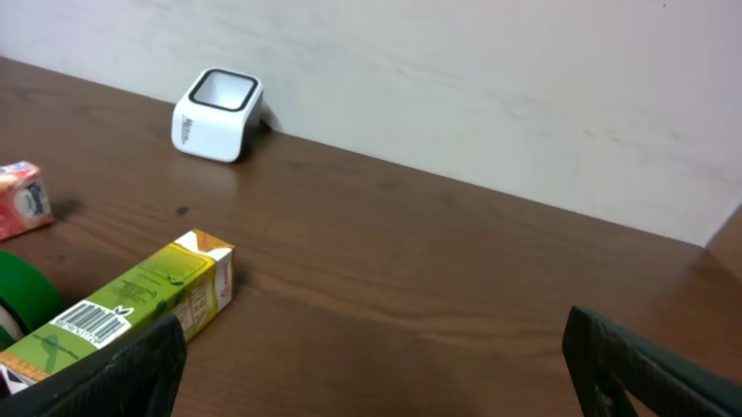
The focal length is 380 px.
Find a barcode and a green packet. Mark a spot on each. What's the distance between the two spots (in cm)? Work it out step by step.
Barcode: pixel (99, 323), depth ~ 19.7 cm
Green packet: pixel (179, 283), depth ~ 23.4 cm
Difference across the image ~ 2.8 cm
Depth difference = 23.4 - 19.7 = 3.7 cm
Total distance = sqrt(difference across the image**2 + depth difference**2) = sqrt(2.8**2 + 3.7**2) = 4.6 cm
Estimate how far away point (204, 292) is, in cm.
25.7
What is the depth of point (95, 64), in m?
0.600
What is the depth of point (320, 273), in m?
0.356
